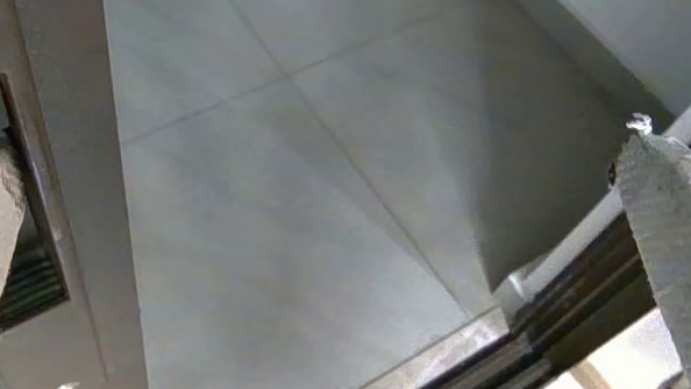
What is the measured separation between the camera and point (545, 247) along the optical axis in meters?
1.466

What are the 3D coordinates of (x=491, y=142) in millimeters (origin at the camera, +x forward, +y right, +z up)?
(1550, 276, 101)

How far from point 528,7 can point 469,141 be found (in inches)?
15.51

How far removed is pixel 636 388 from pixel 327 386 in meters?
0.482

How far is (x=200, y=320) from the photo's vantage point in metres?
1.259

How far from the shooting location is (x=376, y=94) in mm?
1544

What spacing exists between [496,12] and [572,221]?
1.660 feet

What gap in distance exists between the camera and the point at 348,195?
1.429 metres

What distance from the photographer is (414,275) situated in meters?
1.384

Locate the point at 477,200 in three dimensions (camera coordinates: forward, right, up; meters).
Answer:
(1.482, 0.238, -0.014)

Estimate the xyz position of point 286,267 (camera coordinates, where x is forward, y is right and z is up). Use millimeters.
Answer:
(1336, -112, -129)

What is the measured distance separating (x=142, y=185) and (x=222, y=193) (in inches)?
5.74

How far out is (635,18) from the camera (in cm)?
157.4

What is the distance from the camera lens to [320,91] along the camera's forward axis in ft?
4.982

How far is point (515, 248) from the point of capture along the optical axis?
4.773ft

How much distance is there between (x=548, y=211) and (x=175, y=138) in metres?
0.722

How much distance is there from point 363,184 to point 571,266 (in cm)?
41.5

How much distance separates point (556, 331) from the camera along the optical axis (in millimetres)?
1279
